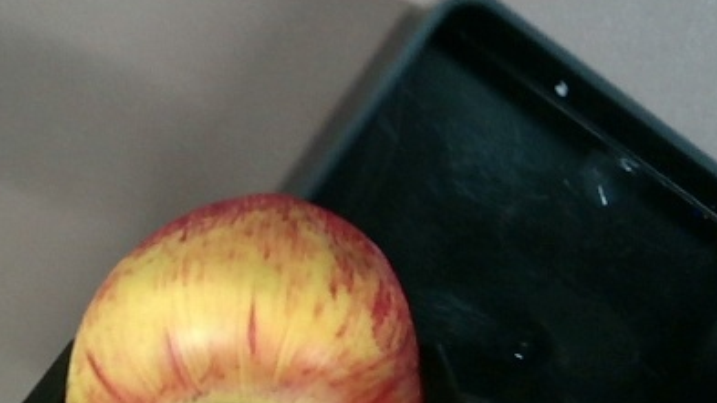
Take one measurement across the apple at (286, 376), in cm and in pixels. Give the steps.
Real size: about 6.2 cm
Edge pixels: (68, 376), (420, 376)
Size in pixels = 420 - 68 = 352 px
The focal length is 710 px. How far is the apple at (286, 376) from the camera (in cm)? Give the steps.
Distance = focal length * real size / size in pixels = 710 * 6.2 / 352 = 12.5 cm
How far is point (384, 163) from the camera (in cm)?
34.0
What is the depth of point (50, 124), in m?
0.342
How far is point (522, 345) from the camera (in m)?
0.361
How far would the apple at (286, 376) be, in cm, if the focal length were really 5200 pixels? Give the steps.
Distance = focal length * real size / size in pixels = 5200 * 6.2 / 352 = 91.6 cm
